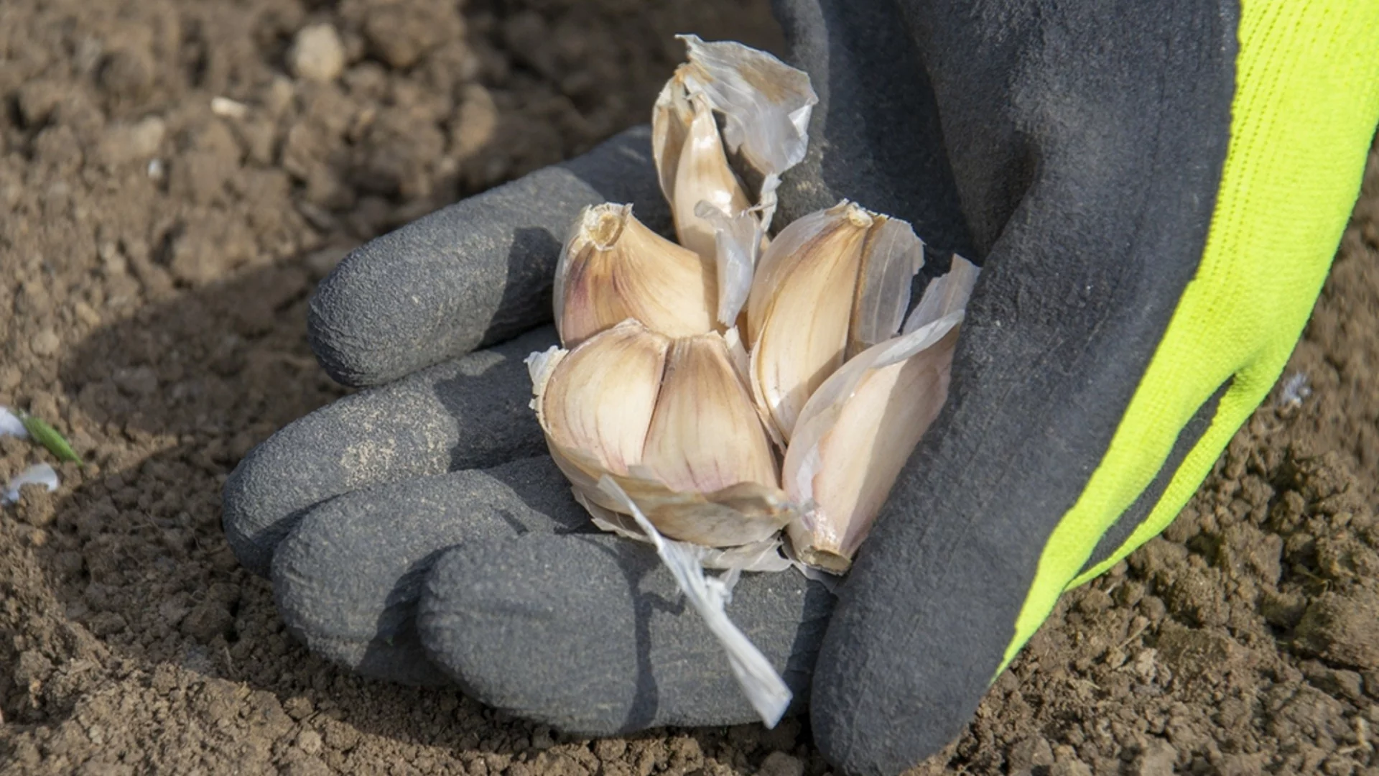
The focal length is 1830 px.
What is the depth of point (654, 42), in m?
0.295
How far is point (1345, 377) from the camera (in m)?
0.231
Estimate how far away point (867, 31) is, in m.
0.236
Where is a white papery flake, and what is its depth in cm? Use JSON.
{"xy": [714, 613], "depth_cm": 18.3}
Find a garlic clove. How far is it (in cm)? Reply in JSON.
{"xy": [870, 425], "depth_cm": 19.7}
